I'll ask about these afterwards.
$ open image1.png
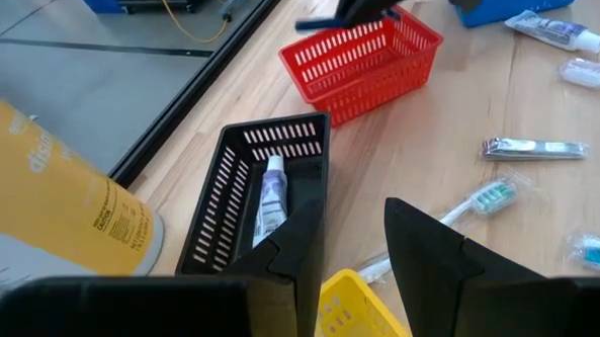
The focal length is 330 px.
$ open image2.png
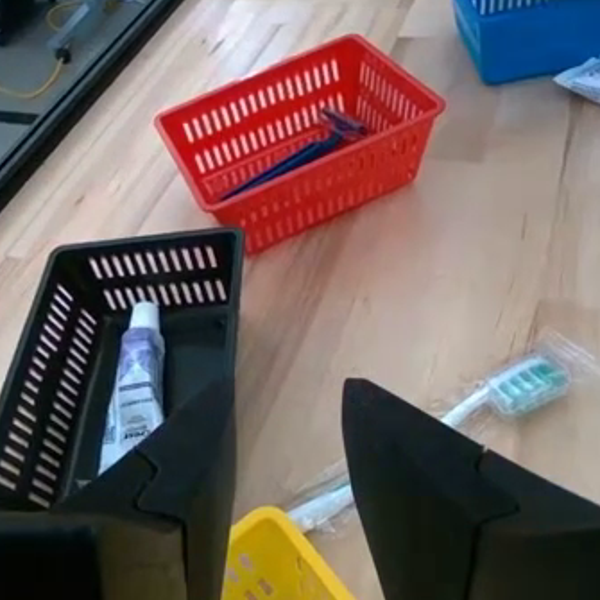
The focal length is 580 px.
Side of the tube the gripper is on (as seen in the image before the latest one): left
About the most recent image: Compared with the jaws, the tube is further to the left in the image.
